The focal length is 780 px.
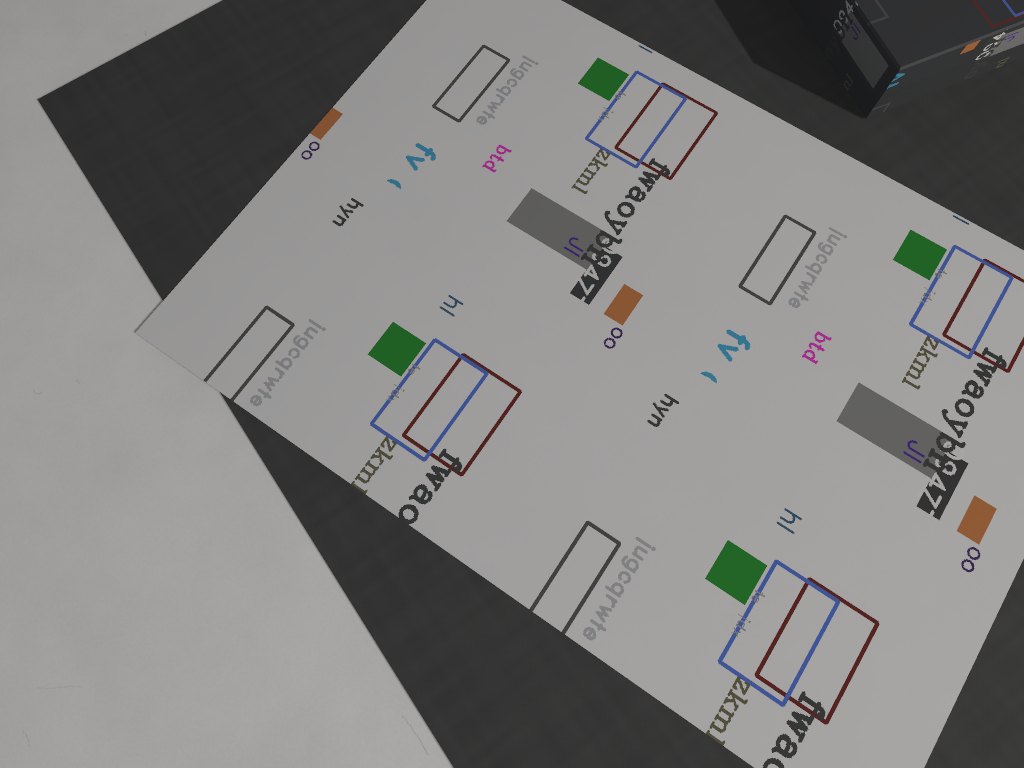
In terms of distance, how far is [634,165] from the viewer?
0.988ft

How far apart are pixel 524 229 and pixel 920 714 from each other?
20.9cm

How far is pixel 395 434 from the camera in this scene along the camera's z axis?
0.270 m

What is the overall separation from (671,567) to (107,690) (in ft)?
0.605

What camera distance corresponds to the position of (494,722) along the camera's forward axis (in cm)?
24.3

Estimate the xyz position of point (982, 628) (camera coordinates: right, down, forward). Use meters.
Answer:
(0.151, 0.079, 0.250)

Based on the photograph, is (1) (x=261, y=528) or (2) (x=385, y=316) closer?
(1) (x=261, y=528)

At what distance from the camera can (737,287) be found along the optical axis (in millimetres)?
286

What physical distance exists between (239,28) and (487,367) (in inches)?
7.09

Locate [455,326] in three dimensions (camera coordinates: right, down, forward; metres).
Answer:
(-0.020, -0.021, 0.282)

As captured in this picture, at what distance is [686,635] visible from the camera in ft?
0.821

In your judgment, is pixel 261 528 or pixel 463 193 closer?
pixel 261 528

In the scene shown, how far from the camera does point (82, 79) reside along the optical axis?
1.030 feet

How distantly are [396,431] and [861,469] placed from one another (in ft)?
0.524

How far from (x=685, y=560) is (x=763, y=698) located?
0.048 m

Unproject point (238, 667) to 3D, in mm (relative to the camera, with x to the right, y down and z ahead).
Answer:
(-87, 90, 248)

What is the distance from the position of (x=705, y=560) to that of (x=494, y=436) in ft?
0.267

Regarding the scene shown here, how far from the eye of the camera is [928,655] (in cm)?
24.8

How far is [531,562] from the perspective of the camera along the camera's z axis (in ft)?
0.843

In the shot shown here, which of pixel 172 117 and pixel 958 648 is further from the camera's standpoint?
pixel 172 117

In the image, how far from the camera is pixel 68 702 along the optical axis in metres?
0.245
